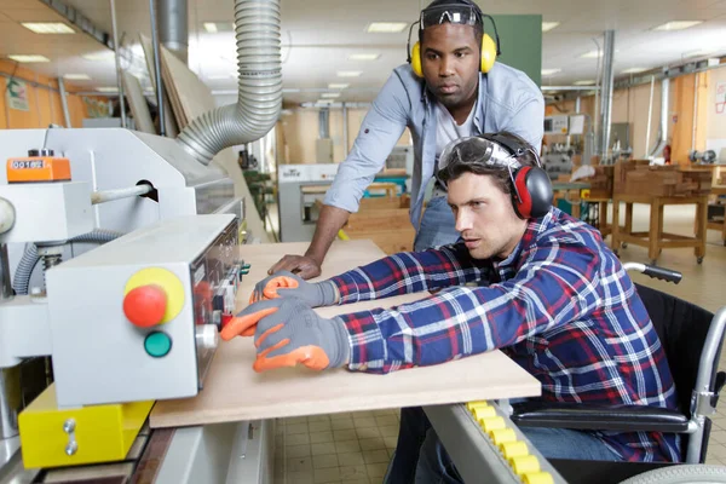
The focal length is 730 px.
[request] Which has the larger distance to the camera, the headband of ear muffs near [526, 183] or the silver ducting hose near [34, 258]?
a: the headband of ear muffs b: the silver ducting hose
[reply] a
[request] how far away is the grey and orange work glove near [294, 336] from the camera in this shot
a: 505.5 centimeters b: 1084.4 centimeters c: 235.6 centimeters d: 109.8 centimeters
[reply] d
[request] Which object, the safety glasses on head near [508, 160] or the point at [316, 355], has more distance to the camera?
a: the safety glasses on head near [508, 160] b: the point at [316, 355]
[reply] a
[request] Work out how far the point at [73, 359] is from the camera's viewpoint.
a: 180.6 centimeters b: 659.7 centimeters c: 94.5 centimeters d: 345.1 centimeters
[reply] c
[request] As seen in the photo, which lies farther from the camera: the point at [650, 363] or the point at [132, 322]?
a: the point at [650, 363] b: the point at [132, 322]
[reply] a
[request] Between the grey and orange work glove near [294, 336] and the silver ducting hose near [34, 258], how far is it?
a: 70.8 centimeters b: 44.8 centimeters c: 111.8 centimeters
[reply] b
